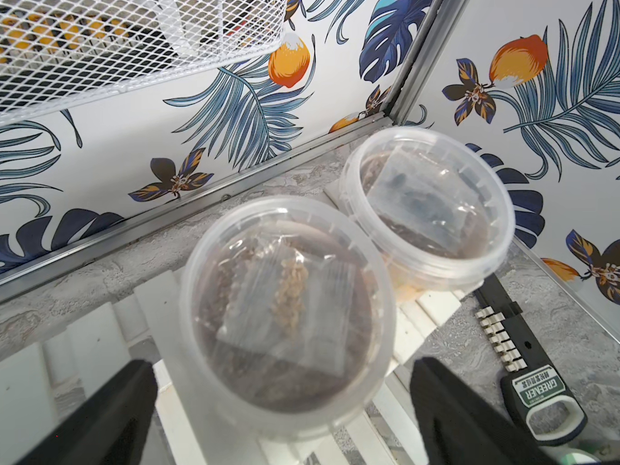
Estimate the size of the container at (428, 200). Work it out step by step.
True size ≈ 6.9 cm
Edges: (380, 130), (475, 283)
Apparent size = √((475 - 380)² + (283 - 130)²) = 180 px
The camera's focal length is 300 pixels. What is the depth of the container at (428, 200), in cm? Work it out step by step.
Depth = focal length × true size / apparent size = 300 × 6.9 / 180 = 11.5 cm
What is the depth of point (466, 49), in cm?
56.5
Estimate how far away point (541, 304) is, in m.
0.48
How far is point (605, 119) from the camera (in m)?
0.44
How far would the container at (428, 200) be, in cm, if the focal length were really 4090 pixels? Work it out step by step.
Depth = focal length × true size / apparent size = 4090 × 6.9 / 180 = 156.8 cm
